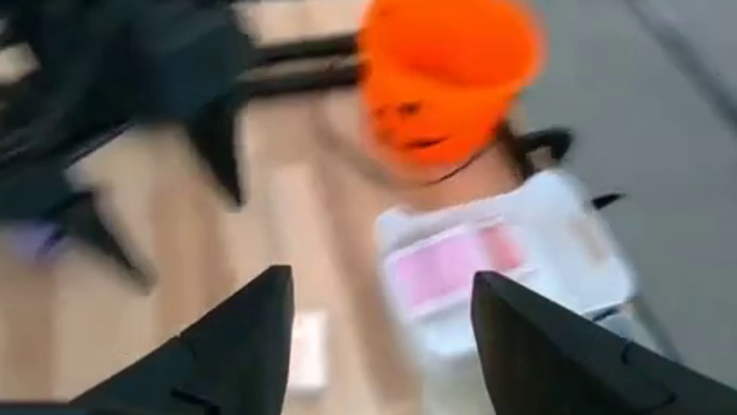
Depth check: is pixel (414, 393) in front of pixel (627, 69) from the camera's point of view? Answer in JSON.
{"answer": true}
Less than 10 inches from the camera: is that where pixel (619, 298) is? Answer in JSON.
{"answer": false}
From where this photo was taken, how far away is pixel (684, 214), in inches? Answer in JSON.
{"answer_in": 70.1}
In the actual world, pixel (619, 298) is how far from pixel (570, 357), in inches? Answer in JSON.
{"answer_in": 17.8}
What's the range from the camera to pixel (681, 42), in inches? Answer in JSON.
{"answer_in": 88.3}
